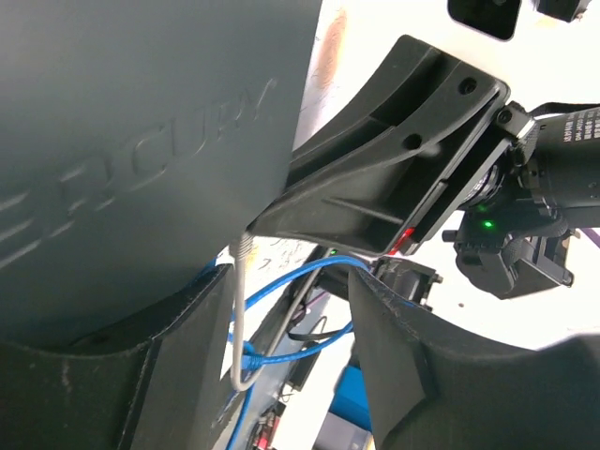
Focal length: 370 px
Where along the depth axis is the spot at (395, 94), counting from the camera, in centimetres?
18.0 cm

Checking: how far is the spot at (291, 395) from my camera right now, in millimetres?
868 mm

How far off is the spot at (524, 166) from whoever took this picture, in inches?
8.7 in

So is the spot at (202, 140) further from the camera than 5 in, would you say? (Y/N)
N

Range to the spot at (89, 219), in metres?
0.070 m

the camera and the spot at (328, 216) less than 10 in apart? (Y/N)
Y

